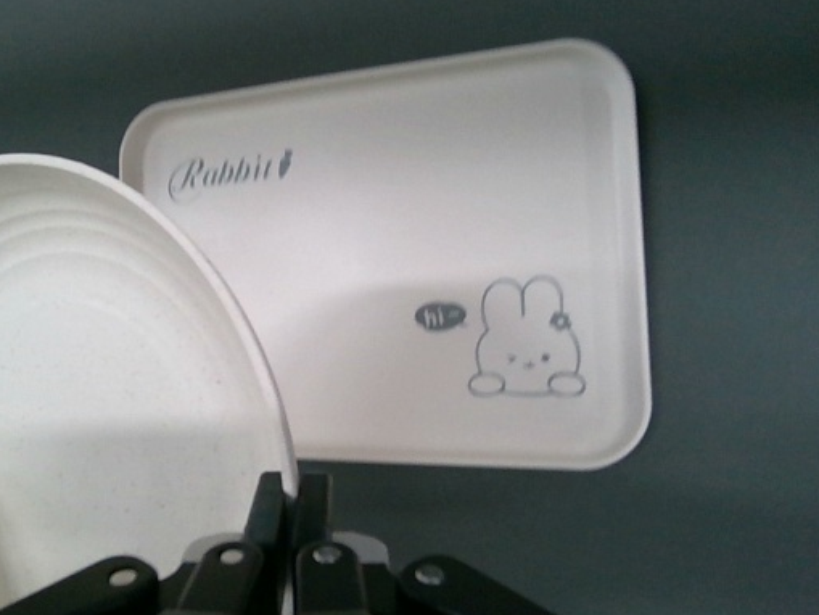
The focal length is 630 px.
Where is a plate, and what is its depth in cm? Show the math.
Position in the image: (420, 231)
Edges: (374, 70), (395, 460)
Size in the image = √((395 − 374)² + (460 − 70)²) = 391 px
Real size ≈ 22.8 cm
Depth = focal length × real size / size in the image = 630 × 22.8 / 391 = 36.7 cm
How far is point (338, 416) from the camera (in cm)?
36.7
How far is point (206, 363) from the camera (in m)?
0.174
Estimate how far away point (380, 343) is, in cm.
36.1
